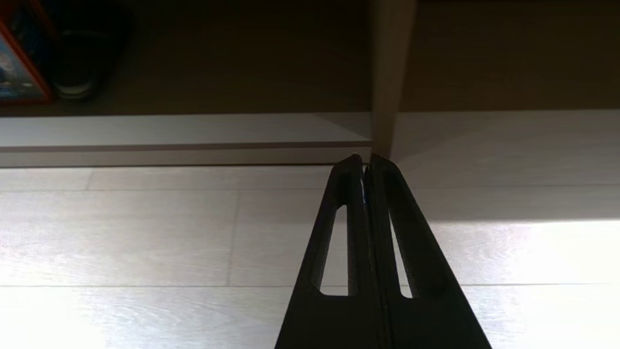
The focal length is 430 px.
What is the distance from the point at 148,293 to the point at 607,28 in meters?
1.202

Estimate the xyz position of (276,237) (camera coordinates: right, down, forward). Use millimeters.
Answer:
(-62, 117, 797)

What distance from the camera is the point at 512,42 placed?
1035 millimetres

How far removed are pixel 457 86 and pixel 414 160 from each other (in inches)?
9.17

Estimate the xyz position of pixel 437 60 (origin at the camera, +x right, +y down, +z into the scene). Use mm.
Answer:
(304, -269, 1017)

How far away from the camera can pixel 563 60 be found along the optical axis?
99.3 cm

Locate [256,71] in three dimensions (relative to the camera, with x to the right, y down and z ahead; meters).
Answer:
(-0.113, -0.216, 0.924)

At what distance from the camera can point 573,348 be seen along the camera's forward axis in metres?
0.660

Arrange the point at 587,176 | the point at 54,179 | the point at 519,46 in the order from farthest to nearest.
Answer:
the point at 519,46
the point at 54,179
the point at 587,176

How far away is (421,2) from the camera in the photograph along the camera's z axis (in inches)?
44.07

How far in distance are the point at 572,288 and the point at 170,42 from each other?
3.121 ft

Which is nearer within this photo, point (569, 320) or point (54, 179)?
point (569, 320)

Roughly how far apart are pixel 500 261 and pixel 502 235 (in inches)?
2.02

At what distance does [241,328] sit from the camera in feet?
2.335

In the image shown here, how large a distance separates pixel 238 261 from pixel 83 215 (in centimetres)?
32.9

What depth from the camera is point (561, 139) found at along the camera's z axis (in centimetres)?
87.5

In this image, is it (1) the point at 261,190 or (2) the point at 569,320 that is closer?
(2) the point at 569,320

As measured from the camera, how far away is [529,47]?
3.356 feet

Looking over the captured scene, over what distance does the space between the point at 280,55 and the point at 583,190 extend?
0.674 metres

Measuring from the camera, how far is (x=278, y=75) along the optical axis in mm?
915

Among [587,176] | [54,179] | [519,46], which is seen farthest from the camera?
[519,46]

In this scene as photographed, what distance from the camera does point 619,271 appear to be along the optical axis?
0.721 metres

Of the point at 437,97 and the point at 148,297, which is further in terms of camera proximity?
the point at 437,97
